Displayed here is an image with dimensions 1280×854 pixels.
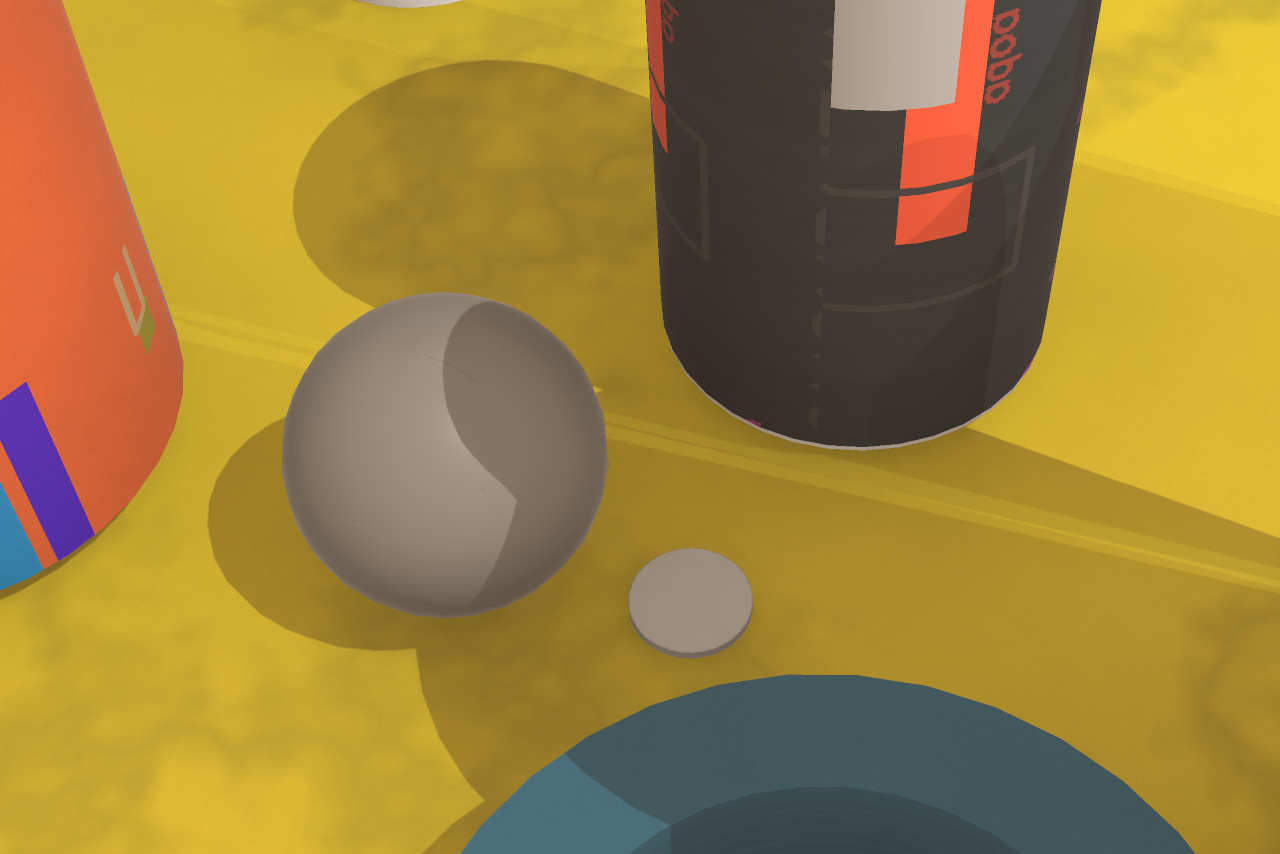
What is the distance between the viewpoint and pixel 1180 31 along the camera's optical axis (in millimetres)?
386

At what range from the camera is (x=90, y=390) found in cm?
29.7

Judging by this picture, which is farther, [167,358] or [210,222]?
[210,222]

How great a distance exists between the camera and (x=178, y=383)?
12.93 inches

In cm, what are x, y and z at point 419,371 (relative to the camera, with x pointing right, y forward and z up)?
(-3.1, 27.5, 0.8)

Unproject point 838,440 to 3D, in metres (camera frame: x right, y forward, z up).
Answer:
(0.032, 0.318, -0.002)

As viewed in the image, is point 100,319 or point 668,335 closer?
point 100,319

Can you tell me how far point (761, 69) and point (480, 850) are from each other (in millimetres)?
110

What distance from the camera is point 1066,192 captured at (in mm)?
303

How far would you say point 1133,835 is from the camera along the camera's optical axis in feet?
0.831

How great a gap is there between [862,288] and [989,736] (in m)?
0.069

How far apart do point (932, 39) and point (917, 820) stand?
0.103 metres

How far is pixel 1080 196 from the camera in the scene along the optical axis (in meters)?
0.359

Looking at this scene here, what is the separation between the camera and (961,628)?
30.2 centimetres

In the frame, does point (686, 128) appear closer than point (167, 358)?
Yes

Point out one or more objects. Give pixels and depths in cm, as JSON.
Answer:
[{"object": "ball", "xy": [444, 455], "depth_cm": 27.2}]

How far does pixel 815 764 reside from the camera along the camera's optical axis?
262 millimetres
